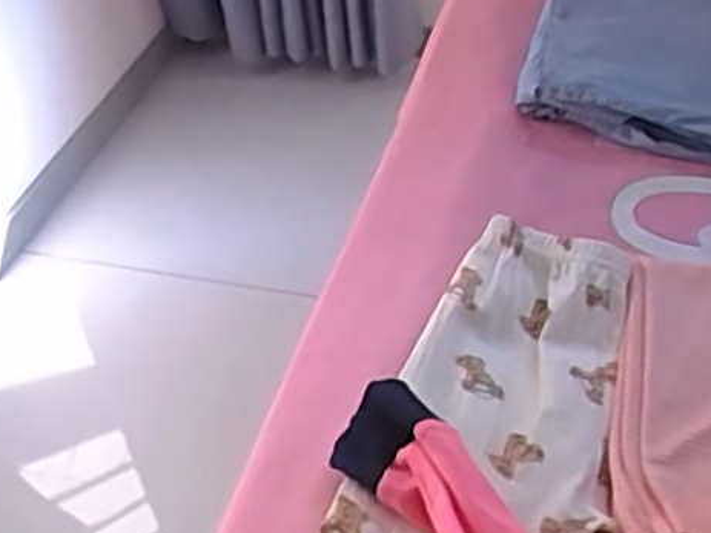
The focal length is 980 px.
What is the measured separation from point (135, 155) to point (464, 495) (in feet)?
3.91

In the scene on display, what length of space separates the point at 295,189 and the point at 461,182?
30.09 inches

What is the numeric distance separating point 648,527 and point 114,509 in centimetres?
149.6

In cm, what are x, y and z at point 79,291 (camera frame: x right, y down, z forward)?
(-42.7, 3.8, 152.4)

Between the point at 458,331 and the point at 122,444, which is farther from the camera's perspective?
the point at 122,444

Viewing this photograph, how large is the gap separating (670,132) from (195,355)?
93.7 cm

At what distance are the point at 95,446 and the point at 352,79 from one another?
792 mm

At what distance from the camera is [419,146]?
787mm

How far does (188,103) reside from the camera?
1683 millimetres

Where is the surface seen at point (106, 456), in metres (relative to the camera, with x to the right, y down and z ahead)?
(-0.452, 0.346, 1.790)

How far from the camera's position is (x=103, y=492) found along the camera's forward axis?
1.81 metres

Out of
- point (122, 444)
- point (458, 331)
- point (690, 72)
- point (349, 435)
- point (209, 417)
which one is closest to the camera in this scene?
point (349, 435)

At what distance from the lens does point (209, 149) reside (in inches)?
63.57

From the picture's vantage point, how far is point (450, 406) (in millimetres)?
610

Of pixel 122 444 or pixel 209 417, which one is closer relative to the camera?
pixel 209 417

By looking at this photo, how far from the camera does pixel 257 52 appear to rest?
174.4cm

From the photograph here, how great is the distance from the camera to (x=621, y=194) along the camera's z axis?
2.496ft

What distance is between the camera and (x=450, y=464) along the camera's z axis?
54.4cm

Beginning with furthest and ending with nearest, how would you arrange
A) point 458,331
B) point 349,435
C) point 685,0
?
point 685,0 > point 458,331 > point 349,435

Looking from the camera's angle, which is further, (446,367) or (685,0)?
(685,0)

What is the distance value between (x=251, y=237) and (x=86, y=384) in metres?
0.45

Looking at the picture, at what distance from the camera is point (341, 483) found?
1.871 feet

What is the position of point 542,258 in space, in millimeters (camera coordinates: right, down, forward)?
(129, -5, 674)
